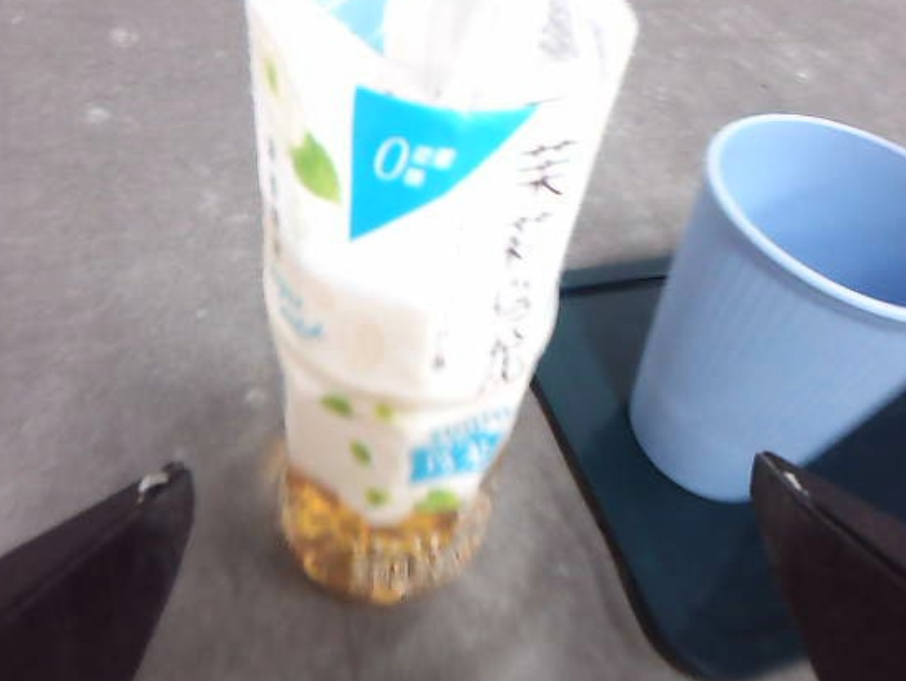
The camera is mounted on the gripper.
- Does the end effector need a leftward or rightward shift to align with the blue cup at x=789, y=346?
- right
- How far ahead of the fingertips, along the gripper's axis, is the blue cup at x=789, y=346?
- 0.071 m
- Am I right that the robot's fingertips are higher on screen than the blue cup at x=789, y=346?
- no
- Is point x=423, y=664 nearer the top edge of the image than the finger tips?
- no
